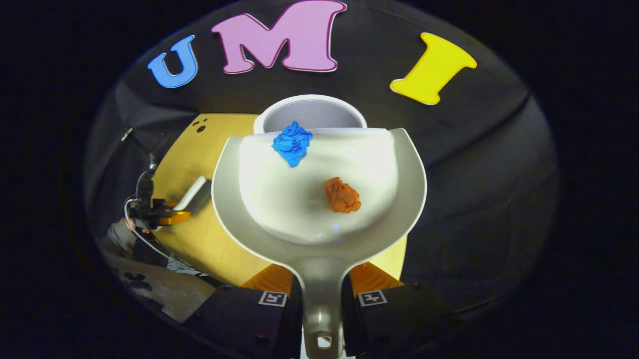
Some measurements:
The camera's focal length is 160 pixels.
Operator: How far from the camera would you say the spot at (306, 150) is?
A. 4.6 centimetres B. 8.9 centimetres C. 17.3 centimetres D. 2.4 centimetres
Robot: C
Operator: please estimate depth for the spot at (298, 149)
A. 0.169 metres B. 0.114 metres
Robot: A
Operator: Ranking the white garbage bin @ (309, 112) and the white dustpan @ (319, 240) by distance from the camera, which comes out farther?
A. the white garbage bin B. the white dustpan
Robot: A
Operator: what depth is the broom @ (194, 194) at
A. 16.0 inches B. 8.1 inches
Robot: A
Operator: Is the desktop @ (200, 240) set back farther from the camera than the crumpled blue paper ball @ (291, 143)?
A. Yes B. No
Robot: A
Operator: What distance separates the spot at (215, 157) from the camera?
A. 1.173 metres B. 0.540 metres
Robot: B
